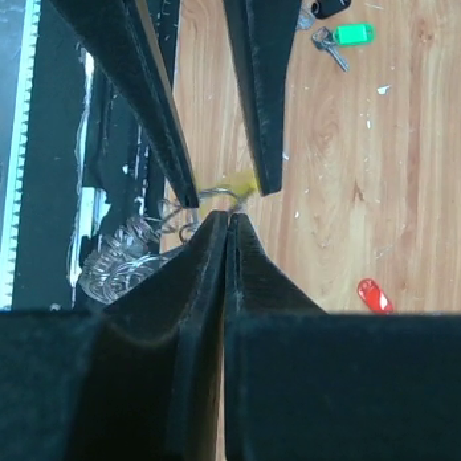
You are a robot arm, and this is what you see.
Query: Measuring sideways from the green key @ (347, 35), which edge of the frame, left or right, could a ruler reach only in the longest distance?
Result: left
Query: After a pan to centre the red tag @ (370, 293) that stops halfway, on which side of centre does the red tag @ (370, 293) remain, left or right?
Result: right
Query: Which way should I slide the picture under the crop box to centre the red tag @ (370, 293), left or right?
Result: left
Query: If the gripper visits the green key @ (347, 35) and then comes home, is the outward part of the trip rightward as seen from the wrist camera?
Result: yes
